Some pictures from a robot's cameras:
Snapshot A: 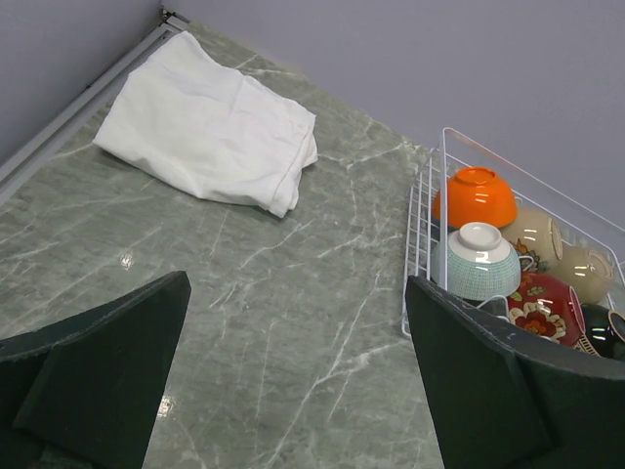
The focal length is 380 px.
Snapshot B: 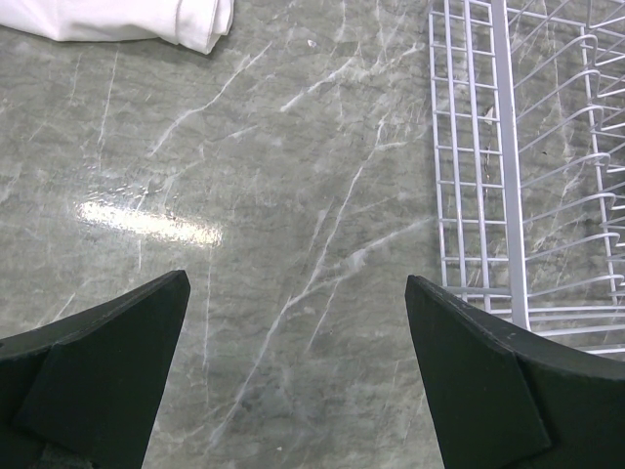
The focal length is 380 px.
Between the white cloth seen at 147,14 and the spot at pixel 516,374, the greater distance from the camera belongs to the white cloth seen at 147,14.
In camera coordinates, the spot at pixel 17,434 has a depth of 66 mm.
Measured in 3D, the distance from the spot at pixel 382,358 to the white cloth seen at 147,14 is 293 mm.
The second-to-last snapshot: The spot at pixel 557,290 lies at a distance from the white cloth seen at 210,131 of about 455 mm.
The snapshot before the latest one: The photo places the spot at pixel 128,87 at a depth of 427 mm.
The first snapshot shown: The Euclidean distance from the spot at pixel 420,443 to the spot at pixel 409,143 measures 495 mm.
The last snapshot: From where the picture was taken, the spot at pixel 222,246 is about 275 mm away.
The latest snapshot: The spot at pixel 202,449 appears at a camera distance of 256 mm.
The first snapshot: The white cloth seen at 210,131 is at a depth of 460 mm.
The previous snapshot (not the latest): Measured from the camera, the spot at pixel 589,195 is 720 mm away.
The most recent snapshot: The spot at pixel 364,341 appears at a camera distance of 295 mm.
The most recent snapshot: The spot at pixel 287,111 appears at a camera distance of 300 mm.
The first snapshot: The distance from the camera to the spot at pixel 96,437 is 88 mm.
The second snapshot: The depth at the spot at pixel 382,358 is 298 mm.
